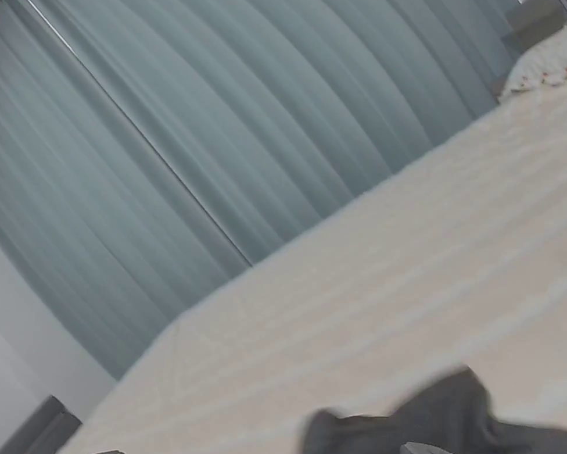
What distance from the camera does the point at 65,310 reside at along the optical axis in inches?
72.82

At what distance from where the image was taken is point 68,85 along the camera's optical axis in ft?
4.596

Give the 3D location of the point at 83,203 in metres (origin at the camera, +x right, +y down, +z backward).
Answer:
(-1.161, -0.191, -1.584)

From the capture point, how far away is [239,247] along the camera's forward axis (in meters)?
1.461

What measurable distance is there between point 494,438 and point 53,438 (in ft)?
7.880

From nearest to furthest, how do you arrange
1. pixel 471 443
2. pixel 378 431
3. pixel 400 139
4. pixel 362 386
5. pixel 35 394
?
1. pixel 471 443
2. pixel 378 431
3. pixel 362 386
4. pixel 400 139
5. pixel 35 394

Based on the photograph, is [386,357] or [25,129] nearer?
[386,357]

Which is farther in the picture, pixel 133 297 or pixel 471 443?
pixel 133 297

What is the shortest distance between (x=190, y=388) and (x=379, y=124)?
3.852 ft

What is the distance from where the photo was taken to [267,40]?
3.978 ft

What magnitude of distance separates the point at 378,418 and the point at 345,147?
3.920ft

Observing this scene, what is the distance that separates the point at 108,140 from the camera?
57.02 inches

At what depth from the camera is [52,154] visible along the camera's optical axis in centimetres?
153.1

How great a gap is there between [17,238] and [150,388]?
1.998 meters

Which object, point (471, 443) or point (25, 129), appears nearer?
point (471, 443)

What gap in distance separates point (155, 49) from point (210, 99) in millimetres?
382

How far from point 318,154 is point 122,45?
1099 mm

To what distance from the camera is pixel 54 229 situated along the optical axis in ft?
5.476

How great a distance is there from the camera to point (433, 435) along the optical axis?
13.9 centimetres

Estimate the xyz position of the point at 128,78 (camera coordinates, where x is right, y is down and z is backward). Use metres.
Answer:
(-0.728, -0.760, -1.347)

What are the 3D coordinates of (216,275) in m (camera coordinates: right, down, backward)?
(-0.345, 0.247, -1.530)

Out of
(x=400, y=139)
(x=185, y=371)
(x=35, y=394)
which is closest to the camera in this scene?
(x=185, y=371)

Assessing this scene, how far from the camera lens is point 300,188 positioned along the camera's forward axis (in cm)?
133.8
